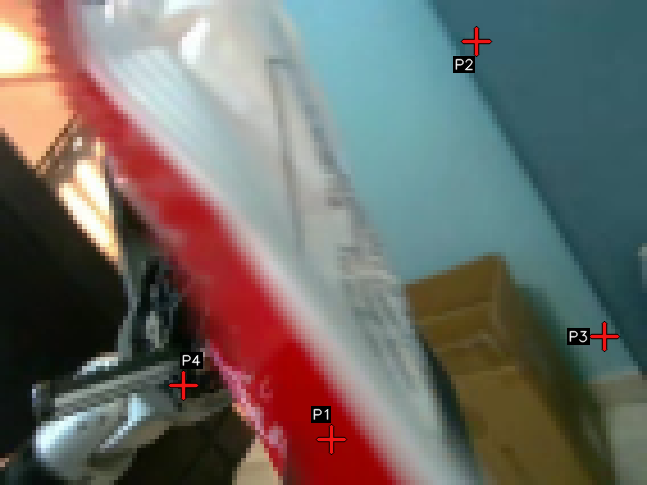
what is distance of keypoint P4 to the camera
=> ~20.7 cm
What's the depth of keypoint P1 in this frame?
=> ~11.0 cm
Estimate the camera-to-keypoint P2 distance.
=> ~65.0 cm
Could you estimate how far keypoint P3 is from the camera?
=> ~86.4 cm
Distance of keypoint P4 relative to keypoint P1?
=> ~12.3 cm
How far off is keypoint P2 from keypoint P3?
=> ~66.4 cm
